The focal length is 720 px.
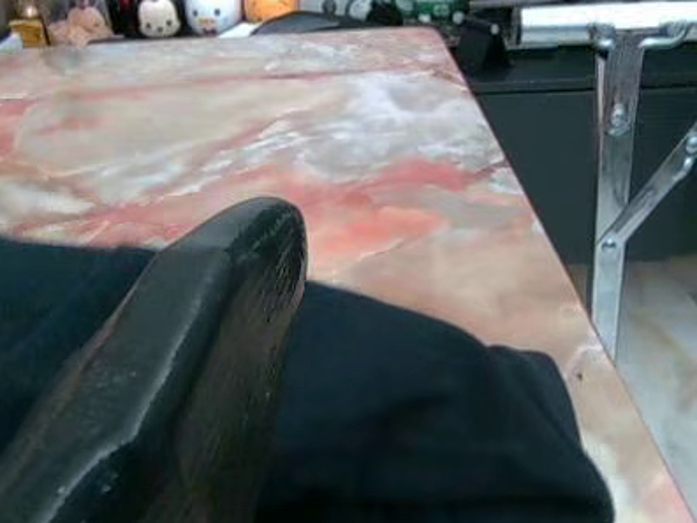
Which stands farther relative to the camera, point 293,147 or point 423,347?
point 293,147

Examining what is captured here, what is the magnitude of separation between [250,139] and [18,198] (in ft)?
0.465

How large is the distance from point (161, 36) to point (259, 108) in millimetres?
834

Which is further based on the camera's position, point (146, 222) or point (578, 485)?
point (146, 222)

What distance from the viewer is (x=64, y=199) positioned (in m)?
0.427

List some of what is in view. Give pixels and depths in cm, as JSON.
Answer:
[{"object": "worktop", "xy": [208, 136], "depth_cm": 49.1}, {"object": "black garment", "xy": [381, 490], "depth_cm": 19.7}]

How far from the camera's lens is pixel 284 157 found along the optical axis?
17.88 inches

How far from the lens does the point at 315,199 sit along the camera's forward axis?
0.402 metres

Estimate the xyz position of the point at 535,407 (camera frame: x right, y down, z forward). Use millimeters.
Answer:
(59, 45, 220)

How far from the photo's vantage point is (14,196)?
1.431ft

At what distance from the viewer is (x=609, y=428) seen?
0.797 ft

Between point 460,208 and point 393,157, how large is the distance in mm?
79

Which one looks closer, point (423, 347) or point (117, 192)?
point (423, 347)

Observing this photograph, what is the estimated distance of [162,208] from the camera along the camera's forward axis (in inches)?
15.97

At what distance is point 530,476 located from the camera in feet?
0.647

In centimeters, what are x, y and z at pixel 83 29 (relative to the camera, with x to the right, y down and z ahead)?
(-43.3, -38.4, 120.0)

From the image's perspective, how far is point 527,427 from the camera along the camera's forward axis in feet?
0.685

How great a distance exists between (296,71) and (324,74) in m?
0.026
